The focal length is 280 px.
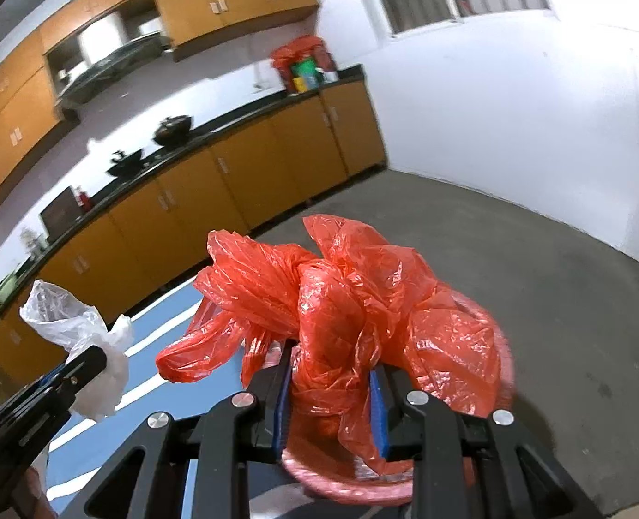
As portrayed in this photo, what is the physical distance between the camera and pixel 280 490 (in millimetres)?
197

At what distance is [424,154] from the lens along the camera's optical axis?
1.681 m

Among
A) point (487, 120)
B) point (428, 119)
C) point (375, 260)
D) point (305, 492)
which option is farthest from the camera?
point (428, 119)

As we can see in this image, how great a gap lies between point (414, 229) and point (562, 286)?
0.769 meters

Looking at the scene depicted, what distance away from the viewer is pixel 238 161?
5.394 feet

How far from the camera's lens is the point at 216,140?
153.4cm

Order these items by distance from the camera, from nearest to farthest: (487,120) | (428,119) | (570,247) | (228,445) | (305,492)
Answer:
(228,445) < (305,492) < (570,247) < (487,120) < (428,119)

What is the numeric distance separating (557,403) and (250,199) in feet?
6.044

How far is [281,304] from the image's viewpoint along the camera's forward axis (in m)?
0.111

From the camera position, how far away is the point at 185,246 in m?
1.699

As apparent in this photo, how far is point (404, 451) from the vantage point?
0.060 meters

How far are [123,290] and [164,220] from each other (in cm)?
57.4

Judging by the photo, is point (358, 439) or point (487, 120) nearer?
point (358, 439)

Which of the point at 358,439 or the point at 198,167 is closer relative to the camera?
the point at 358,439

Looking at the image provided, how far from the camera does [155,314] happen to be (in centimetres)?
53.7

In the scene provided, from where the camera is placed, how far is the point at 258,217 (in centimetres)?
184.7

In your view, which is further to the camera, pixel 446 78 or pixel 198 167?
pixel 198 167

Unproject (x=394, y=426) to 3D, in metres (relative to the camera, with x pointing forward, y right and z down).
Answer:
(0.066, 0.020, 0.046)

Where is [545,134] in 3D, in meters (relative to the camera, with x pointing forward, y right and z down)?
(0.846, 0.956, -0.560)

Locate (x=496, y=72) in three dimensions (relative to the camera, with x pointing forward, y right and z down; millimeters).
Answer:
(889, 778, -859)

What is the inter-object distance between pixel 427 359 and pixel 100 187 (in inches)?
97.53

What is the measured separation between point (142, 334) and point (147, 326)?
0.070 ft

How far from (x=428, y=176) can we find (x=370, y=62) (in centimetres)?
89.3
